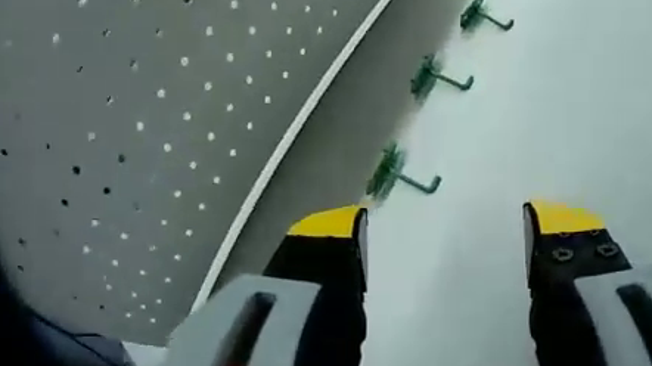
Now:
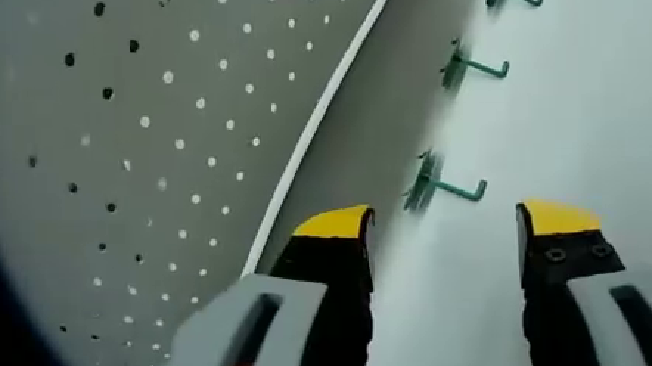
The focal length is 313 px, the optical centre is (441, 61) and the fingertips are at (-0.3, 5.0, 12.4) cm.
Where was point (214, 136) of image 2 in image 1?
[196, 144]
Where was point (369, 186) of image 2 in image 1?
[336, 188]
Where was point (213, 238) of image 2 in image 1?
[189, 229]
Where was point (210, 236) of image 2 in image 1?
[186, 227]
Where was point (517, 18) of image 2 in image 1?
[489, 40]
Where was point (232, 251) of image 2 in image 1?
[206, 241]
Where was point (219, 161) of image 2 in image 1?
[199, 165]
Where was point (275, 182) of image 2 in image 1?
[249, 186]
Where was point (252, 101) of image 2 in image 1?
[231, 118]
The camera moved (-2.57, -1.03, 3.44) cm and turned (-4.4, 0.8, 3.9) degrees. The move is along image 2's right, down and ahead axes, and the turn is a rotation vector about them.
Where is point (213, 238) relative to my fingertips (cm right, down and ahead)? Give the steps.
In image 1: (189, 229)
Lens distortion: too large to triangulate
Estimated depth ≈ 13.3 cm
Right of the camera ≈ -14.4 cm
Down from the camera ≈ 11.1 cm
Offset = (right, down, depth) - fingertips = (-14.4, 11.1, 13.3) - (-0.3, 5.0, 12.4) = (-14.1, 6.1, 0.9) cm
Would closing now pinch that exact spot? no
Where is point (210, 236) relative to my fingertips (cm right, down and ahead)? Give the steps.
In image 1: (186, 227)
Lens distortion: too large to triangulate
Estimated depth ≈ 13.1 cm
Right of the camera ≈ -14.4 cm
Down from the camera ≈ 10.9 cm
Offset = (right, down, depth) - fingertips = (-14.4, 10.9, 13.1) - (-0.3, 5.0, 12.4) = (-14.1, 5.9, 0.7) cm
Would closing now pinch that exact spot? no
